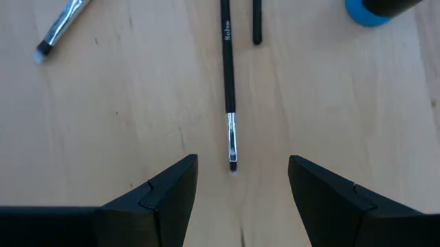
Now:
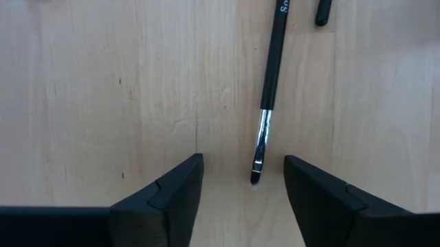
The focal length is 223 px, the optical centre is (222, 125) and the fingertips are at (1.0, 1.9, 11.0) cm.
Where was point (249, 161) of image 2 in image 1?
[226, 154]
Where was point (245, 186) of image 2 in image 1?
[227, 174]
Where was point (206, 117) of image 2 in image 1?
[187, 127]
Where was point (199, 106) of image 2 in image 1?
[180, 120]
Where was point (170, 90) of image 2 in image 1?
[156, 113]
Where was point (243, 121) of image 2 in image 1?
[215, 125]
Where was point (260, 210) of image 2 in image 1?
[243, 192]
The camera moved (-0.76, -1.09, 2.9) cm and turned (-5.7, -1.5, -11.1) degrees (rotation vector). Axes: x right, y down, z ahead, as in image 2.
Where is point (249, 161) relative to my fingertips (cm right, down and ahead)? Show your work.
Match in image 1: (226, 154)
Lens distortion: small
Without the rotation = (226, 154) rotated by (5.7, 1.5, 11.1) degrees = (228, 133)
Disparity in y = 133 − 161 = -28 px
Pixels from centre = 133 − 125 = 8 px
Depth = (focal length × move down − pixels from centre × move ahead) ÷ disparity = (223 × (-1.09) − 8 × 2.9) ÷ (-28) = (-243.07 − 23.2) ÷ (-28) = -266.27 ÷ (-28) = 9.5 cm
Right of the camera = (x − centre x) × depth ÷ focal length = (249 − 222) × 9.5 ÷ 223 = 1.2 cm
Down from the camera = (y − centre y) × depth ÷ focal length = (161 − 125) × 9.5 ÷ 223 = 1.5 cm
From the fingertips = (right, down, depth) − fingertips = (1.2, 1.5, 9.5) − (1.0, 1.9, 11.0) = (0.2, -0.4, -1.5) cm
Between the fingers? yes
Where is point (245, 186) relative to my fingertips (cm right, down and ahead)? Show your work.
Match in image 1: (227, 174)
Lens distortion: small
Without the rotation = (227, 174) rotated by (5.7, 1.5, 11.1) degrees = (225, 152)
Disparity in y = 152 − 186 = -34 px
Pixels from centre = 152 − 125 = 27 px
Depth = (focal length × move down − pixels from centre × move ahead) ÷ disparity = (223 × (-1.09) − 27 × 2.9) ÷ (-34) = (-243.07 − 78.3) ÷ (-34) = -321.37 ÷ (-34) = 9.5 cm
Right of the camera = (x − centre x) × depth ÷ focal length = (245 − 222) × 9.5 ÷ 223 = 1.0 cm
Down from the camera = (y − centre y) × depth ÷ focal length = (186 − 125) × 9.5 ÷ 223 = 2.6 cm
From the fingertips = (right, down, depth) − fingertips = (1.0, 2.6, 9.5) − (1.0, 1.9, 11.0) = (0.0, 0.7, -1.5) cm
Between the fingers? yes
